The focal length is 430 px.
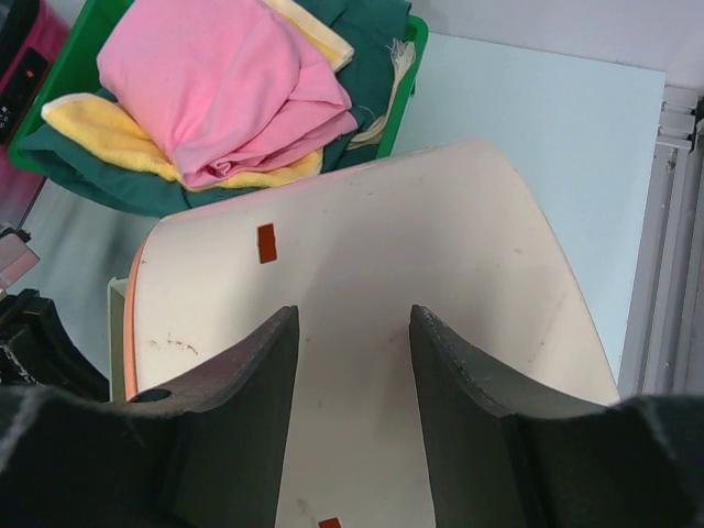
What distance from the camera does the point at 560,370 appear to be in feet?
0.46

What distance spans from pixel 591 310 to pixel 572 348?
273 millimetres

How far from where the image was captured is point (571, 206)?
40.4cm

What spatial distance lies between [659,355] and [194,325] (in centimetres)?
40.2

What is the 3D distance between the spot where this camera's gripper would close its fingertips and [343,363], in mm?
18

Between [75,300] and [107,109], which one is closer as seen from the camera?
[107,109]

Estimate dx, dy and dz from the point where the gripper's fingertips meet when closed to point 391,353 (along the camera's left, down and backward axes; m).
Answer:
(-0.013, 0.014, -0.001)

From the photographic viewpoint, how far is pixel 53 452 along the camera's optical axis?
0.117 ft

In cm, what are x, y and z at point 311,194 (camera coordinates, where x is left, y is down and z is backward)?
(2.0, -3.1, -18.6)

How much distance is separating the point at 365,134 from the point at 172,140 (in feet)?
0.58

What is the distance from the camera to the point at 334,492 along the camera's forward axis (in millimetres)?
142

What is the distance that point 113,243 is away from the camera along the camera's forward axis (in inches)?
17.86

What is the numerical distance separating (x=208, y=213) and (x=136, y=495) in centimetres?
15.9

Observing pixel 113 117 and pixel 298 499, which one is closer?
pixel 298 499

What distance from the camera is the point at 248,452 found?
82mm

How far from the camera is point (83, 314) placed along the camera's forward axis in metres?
0.44

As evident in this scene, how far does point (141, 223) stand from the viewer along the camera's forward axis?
0.46 m

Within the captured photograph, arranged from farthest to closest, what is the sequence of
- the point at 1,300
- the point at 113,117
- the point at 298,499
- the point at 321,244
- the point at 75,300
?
the point at 75,300 > the point at 113,117 > the point at 1,300 > the point at 321,244 > the point at 298,499

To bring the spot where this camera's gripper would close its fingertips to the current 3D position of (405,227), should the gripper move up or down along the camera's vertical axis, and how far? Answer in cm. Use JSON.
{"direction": "up", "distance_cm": 3.2}

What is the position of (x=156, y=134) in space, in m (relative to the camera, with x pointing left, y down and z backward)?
(0.182, -0.120, -0.388)

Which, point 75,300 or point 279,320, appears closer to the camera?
point 279,320

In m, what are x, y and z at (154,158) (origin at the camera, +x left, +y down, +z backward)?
(0.174, -0.092, -0.366)

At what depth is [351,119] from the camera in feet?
1.25

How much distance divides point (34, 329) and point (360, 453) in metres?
0.27

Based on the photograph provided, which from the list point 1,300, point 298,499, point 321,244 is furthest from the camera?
point 1,300

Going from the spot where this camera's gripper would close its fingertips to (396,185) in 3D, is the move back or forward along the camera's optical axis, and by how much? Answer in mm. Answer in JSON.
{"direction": "forward", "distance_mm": 30}

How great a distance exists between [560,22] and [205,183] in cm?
37.6
